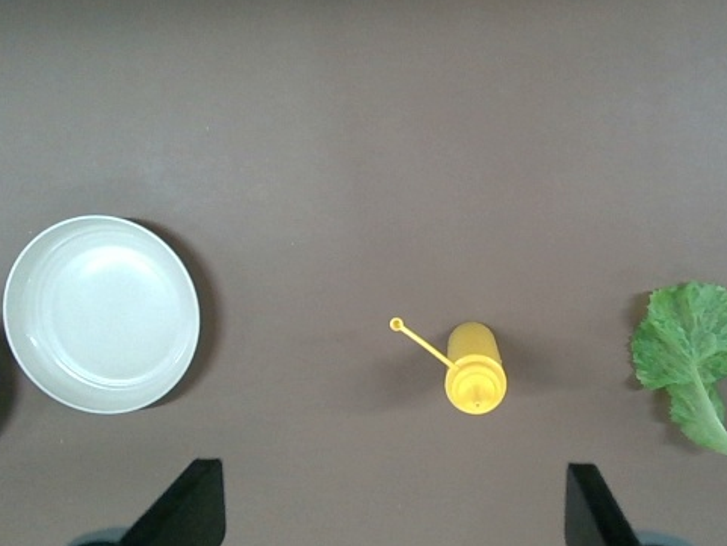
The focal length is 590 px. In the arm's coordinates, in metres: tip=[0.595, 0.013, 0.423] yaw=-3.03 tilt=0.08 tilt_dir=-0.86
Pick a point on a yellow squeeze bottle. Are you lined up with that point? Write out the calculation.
Yellow squeeze bottle: at (476, 375)
Going straight down, the gripper lands at: (443, 301)
Gap right in the picture ≈ 0.029 m
Gap up in the picture ≈ -0.039 m
Picture right, in the arm's axes = (cos(yaw), sin(yaw)) = (cos(-3.03), sin(-3.03)) = (-0.994, -0.111)
Picture up, in the arm's axes = (-sin(yaw), cos(yaw)) = (0.111, -0.994)
Move = gap right × picture right + gap up × picture up = 0.029 × (-0.994, -0.111) + (-0.039) × (0.111, -0.994) = (-0.033, 0.036) m
Goal = tip + move = (0.595, 0.013) + (-0.033, 0.036) = (0.562, 0.049) m
Length of the move = √((-0.033)² + 0.036²) = 0.049 m
Lined up (within 0.02 m)? 0.049 ≥ 0.02, so no
